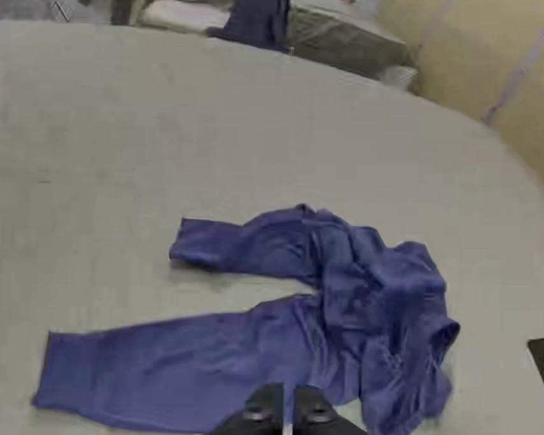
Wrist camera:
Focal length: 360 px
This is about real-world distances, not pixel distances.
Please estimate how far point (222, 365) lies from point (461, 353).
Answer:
Going straight from point (222, 365) to point (461, 353) covers 324 mm.
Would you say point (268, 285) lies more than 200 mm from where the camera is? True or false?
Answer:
true
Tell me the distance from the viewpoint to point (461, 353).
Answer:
From where the picture was taken, point (461, 353) is about 427 mm away.
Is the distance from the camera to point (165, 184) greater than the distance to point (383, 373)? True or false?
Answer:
true
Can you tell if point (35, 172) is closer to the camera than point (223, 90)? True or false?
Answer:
true
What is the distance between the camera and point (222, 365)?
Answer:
The picture puts point (222, 365) at a depth of 334 mm.
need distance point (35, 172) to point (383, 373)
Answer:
Measured point to point, point (35, 172) and point (383, 373) are 519 mm apart.
